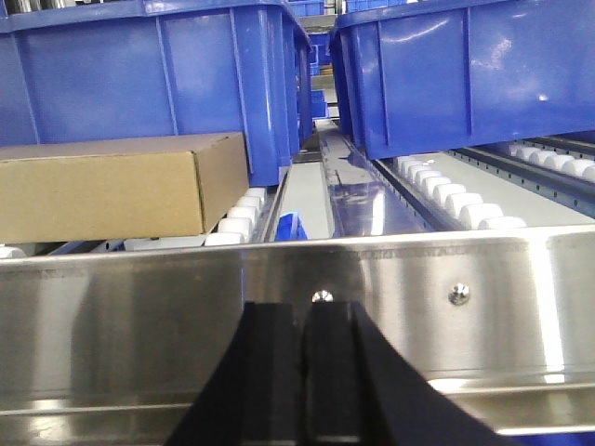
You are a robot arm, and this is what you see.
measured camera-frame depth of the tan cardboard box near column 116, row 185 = 28.6cm
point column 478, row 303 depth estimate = 19.6cm
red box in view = False
